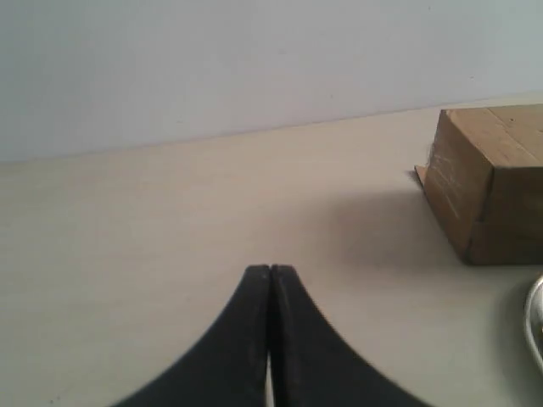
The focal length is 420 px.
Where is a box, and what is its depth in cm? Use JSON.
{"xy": [481, 178], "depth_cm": 35.3}
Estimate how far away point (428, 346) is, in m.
0.32
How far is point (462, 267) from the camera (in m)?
0.39
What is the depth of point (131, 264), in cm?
42.7
